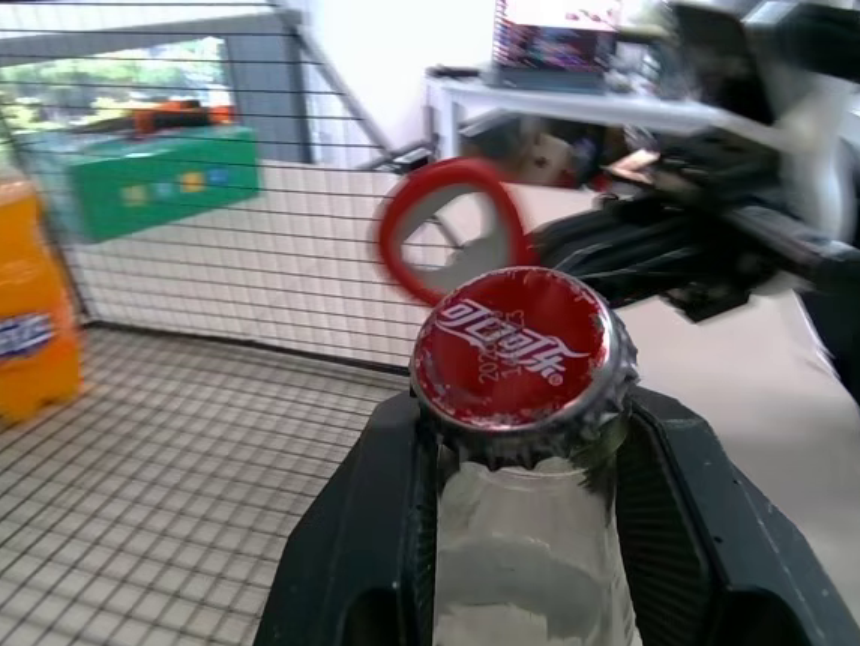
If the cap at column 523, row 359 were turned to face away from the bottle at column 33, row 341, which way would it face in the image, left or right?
right
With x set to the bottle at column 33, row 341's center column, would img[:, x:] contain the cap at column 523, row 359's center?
yes
